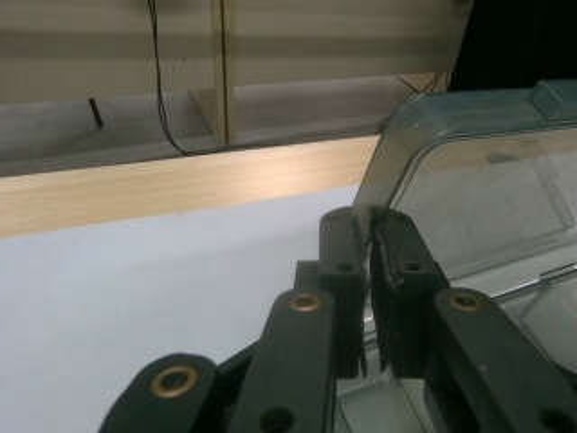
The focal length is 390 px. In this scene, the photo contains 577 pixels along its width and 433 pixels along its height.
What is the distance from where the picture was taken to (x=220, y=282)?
0.816ft

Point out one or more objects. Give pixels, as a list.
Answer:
- lid [520, 181]

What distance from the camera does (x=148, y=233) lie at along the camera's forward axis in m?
0.274

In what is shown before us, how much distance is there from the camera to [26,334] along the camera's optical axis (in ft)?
0.708

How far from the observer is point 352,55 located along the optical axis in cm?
149.2

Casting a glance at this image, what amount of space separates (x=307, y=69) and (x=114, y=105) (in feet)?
2.771

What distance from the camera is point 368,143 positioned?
0.427 metres

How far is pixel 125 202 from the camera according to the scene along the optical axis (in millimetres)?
330

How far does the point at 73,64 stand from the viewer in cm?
117.9

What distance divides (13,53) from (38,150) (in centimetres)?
43.8

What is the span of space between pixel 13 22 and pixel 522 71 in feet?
4.940

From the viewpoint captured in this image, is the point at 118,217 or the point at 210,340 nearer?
the point at 210,340

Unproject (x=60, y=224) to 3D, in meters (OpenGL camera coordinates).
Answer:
(-0.169, -0.006, -0.307)

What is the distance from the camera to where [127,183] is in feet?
1.142

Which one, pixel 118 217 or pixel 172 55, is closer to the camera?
pixel 118 217

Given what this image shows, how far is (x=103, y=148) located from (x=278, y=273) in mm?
1442

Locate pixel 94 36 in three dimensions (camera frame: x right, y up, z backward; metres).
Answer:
(-0.541, 0.505, -1.149)

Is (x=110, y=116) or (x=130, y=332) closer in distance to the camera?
(x=130, y=332)
